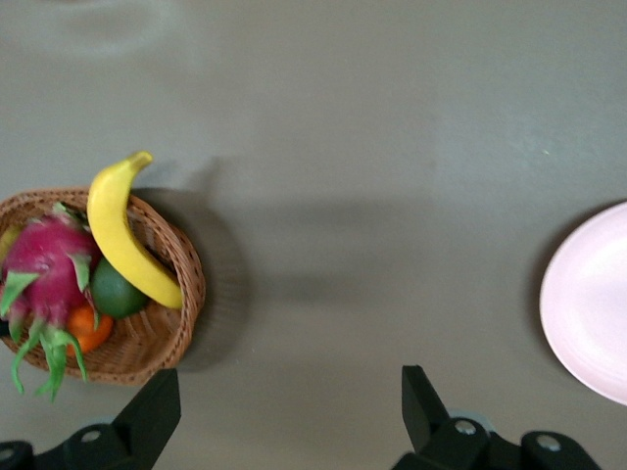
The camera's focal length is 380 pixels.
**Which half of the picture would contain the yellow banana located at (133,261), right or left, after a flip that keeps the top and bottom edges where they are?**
right

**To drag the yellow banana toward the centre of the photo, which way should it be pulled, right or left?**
right

